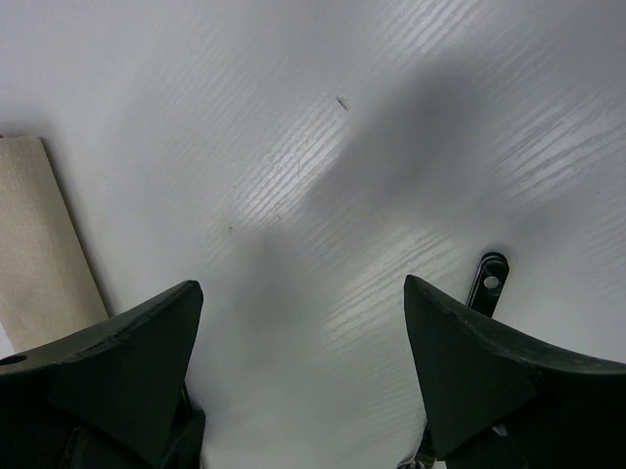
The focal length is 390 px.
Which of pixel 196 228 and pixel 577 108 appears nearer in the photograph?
pixel 577 108

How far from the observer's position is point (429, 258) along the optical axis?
0.187 meters

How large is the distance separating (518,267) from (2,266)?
0.986ft

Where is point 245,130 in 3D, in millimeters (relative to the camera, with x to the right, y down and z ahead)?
(-34, -53, 190)

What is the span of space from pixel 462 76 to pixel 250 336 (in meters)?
0.182

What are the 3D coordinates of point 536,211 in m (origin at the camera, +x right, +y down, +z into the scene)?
(0.096, -0.011, 0.166)

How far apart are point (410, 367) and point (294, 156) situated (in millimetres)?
131

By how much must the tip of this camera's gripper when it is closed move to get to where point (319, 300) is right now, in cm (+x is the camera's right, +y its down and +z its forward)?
(0.8, 1.6, 6.6)

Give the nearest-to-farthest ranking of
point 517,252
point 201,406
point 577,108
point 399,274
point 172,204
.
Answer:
point 577,108, point 517,252, point 399,274, point 172,204, point 201,406

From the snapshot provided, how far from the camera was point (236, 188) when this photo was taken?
0.667 feet

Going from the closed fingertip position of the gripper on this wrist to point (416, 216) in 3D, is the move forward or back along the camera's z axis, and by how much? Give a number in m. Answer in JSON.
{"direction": "forward", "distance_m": 0.032}

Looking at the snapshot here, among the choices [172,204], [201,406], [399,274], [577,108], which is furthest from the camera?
[201,406]

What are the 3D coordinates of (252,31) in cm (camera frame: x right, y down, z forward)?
(-2.8, -9.2, 17.1)

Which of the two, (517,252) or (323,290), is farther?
(323,290)

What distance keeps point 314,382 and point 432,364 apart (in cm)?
14.2

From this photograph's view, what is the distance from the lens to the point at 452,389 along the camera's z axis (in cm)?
9.7

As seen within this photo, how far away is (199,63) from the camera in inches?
7.21

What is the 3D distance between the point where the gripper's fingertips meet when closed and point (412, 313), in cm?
4.2

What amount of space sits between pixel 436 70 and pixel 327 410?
0.204 metres

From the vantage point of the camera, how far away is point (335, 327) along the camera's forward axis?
0.720 feet

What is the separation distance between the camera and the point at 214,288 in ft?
0.767

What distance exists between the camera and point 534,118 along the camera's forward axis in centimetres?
15.3

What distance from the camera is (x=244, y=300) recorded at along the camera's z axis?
0.231 meters

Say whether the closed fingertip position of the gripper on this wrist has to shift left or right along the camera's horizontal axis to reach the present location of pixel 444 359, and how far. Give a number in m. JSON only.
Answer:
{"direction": "right", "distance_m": 0.040}

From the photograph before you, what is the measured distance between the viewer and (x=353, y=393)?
0.234m

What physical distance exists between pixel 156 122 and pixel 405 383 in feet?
0.650

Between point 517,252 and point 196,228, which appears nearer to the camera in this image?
point 517,252
